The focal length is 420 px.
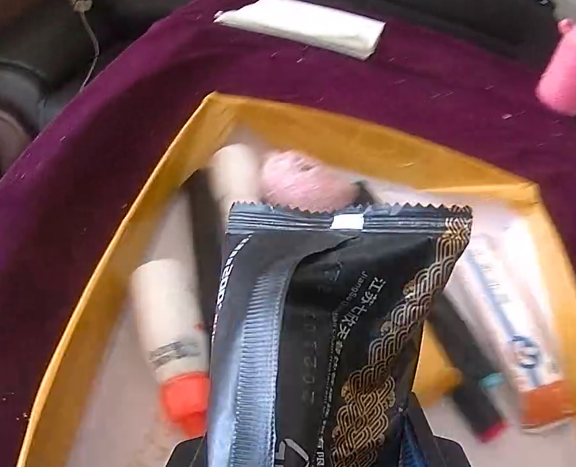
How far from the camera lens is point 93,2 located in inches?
45.72

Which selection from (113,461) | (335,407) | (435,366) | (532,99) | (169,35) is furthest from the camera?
(532,99)

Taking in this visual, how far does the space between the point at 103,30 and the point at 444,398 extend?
140.4 centimetres

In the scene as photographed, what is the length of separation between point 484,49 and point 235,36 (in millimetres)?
438

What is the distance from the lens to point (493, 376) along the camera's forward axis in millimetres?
160

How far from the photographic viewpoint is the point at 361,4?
1241 millimetres

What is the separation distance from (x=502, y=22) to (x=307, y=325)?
64.50 inches

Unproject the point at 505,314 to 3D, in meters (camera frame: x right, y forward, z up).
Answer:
(0.107, 0.182, -0.037)

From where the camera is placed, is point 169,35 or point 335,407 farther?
point 169,35

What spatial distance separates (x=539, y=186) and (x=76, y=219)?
0.353 m

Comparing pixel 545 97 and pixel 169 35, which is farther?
pixel 545 97

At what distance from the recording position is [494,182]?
0.766ft

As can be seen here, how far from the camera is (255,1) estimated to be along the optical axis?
0.525 metres

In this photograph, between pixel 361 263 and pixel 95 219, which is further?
pixel 95 219

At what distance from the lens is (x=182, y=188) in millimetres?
208

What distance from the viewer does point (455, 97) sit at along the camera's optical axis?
1.355 feet

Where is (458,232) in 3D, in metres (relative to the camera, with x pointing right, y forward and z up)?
(0.036, 0.084, 0.001)

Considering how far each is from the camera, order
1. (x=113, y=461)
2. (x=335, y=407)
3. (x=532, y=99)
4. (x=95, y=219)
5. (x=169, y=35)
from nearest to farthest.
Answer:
(x=335, y=407), (x=113, y=461), (x=95, y=219), (x=169, y=35), (x=532, y=99)

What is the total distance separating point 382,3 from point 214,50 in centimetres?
113.0

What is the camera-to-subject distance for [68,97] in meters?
0.958

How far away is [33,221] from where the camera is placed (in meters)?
0.185

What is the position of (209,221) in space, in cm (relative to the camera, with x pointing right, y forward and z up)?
(-3.6, 19.2, 0.6)

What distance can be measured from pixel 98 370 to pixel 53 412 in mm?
34
